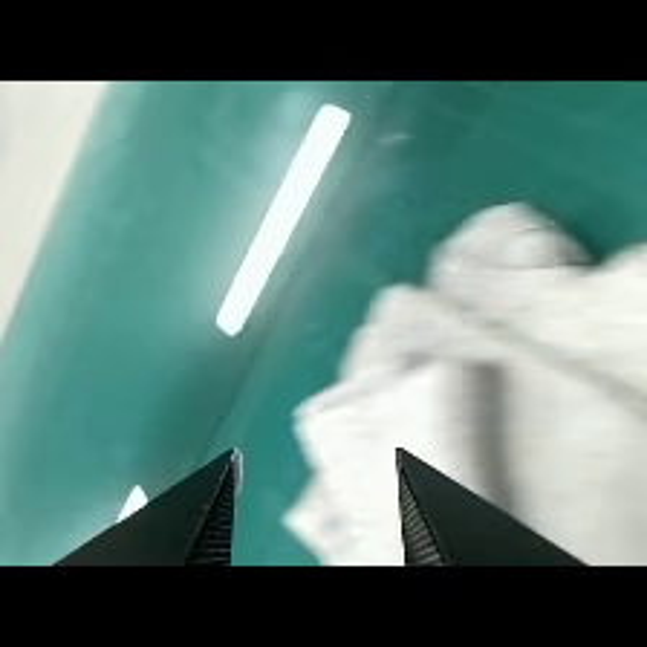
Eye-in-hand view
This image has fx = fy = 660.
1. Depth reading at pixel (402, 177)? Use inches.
13.0 inches.
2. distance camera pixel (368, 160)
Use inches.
About 13.6 inches.
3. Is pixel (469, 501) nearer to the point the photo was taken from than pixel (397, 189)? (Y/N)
Y
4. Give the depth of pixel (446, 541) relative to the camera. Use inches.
The depth is 5.6 inches.
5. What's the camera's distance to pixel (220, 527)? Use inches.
That's 6.9 inches.
